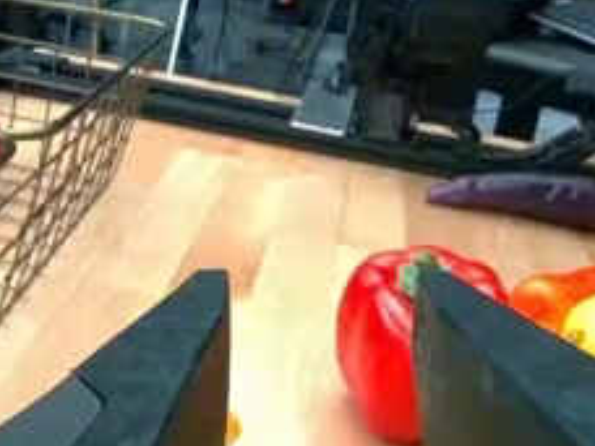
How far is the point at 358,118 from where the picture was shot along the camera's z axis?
785 mm

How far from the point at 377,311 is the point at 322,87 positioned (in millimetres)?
502

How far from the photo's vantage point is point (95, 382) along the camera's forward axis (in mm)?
74

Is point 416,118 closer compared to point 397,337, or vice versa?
point 397,337

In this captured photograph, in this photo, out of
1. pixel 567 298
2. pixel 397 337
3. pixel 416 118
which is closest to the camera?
pixel 397 337

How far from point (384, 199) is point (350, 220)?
0.067m

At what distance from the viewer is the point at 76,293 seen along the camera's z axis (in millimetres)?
453

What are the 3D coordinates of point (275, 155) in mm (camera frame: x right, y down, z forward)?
(-21, -61, 751)

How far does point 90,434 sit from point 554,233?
2.294 ft

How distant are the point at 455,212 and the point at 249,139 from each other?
0.659ft

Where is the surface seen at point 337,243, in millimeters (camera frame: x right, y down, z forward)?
(26, 13, 584)

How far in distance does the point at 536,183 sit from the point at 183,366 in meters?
0.707

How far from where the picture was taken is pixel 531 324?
9.0 centimetres

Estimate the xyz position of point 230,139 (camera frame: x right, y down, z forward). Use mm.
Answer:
(-62, -76, 759)

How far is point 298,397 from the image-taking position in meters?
0.408

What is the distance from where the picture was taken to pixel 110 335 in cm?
42.6

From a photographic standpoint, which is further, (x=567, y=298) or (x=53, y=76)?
(x=53, y=76)

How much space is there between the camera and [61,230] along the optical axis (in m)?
0.515

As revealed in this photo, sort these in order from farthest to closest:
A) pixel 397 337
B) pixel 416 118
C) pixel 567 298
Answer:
pixel 416 118 > pixel 567 298 > pixel 397 337

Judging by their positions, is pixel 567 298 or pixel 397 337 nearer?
pixel 397 337

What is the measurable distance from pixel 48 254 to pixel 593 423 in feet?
1.477

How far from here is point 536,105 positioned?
3.879ft

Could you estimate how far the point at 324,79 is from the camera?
0.857m
